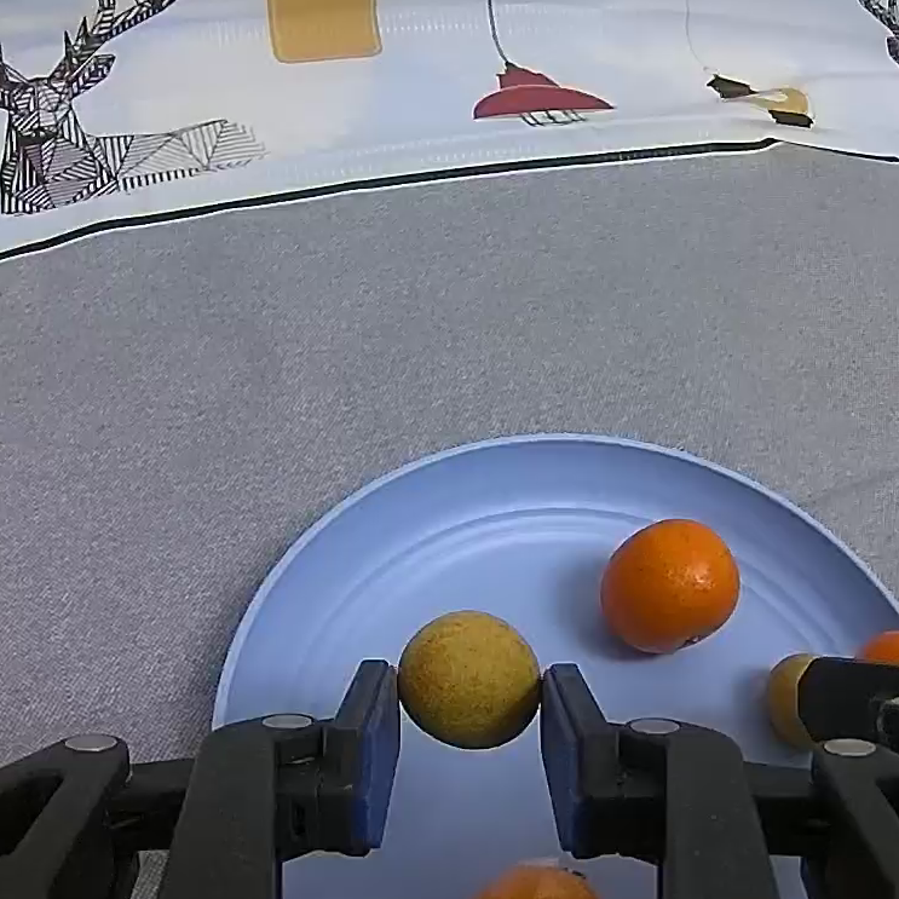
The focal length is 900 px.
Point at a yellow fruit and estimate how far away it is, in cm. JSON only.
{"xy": [468, 679], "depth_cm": 14.7}
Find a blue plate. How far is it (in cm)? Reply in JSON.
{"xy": [305, 577], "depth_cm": 23.6}
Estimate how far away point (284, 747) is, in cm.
10.5
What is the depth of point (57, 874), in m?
0.066
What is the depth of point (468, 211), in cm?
38.4
